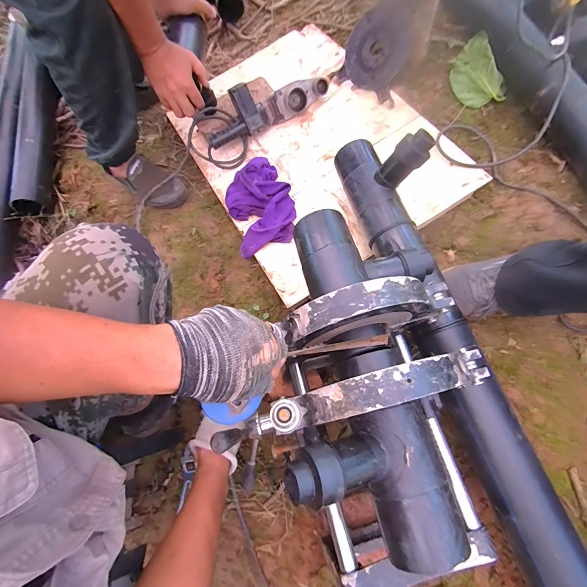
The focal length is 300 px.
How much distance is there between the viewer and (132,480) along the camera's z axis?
67.1 cm

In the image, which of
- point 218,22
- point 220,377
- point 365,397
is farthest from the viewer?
point 218,22

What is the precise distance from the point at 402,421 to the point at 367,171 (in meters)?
0.46

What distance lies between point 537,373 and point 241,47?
1257mm

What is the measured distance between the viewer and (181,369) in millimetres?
261

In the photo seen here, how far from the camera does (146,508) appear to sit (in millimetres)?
674

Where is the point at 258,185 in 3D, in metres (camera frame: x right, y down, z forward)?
(-0.084, -0.260, 0.736)

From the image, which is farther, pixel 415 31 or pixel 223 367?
pixel 415 31

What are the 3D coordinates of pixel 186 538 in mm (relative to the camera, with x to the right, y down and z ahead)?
(-133, 305, 380)

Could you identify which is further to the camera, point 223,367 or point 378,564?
point 378,564

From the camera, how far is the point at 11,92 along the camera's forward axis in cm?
103.4

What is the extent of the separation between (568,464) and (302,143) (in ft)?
2.93

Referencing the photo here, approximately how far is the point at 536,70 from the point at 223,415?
935mm

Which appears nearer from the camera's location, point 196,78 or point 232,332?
point 232,332

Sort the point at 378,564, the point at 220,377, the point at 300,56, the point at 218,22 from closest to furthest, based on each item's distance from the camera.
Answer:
the point at 220,377 < the point at 378,564 < the point at 300,56 < the point at 218,22

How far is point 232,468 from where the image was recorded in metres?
0.51

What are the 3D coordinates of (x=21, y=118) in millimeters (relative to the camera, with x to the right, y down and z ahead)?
(-885, -568, 992)

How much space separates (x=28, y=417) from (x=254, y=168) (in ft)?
2.10

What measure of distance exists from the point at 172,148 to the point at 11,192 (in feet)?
1.49

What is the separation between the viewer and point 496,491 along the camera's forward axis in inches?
17.58

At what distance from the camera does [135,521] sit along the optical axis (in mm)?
660

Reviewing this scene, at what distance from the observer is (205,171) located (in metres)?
0.85

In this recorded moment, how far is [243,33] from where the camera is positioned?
104.2cm
